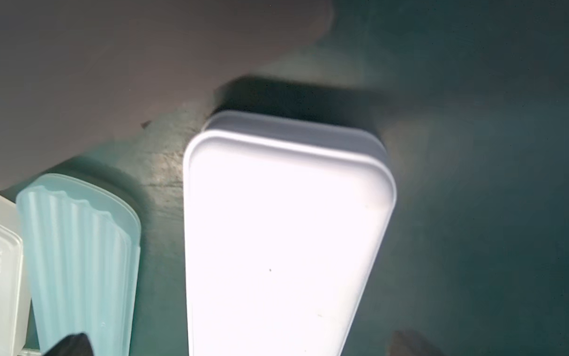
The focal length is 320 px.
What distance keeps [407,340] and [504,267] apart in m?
0.114

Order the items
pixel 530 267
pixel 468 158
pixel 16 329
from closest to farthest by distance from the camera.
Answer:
pixel 468 158, pixel 530 267, pixel 16 329

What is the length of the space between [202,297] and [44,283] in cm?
12.6

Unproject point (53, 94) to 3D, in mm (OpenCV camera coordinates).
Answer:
(-104, -35, 127)

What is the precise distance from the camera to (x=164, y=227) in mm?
190

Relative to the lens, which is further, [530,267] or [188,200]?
[530,267]

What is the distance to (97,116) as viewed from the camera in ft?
0.429

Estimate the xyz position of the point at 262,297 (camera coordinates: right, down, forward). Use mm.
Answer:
(-13, 60, 169)

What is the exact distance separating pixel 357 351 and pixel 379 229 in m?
0.122

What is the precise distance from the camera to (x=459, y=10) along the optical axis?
0.128m

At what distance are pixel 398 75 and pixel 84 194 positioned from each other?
0.169 m

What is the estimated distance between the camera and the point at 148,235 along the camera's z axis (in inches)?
7.64

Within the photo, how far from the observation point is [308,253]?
0.497 feet

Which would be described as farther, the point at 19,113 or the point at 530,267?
the point at 530,267

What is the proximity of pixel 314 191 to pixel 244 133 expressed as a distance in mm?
37

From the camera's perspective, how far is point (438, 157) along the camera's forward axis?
156mm

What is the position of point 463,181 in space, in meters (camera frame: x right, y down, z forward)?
(0.080, 0.002, 0.160)

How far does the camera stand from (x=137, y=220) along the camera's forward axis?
180mm

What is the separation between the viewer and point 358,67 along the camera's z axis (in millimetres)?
140

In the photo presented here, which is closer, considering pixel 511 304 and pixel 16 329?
pixel 511 304

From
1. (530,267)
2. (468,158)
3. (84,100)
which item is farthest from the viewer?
(530,267)

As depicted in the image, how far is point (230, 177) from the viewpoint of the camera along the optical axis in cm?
13.9

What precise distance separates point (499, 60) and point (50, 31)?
176 mm
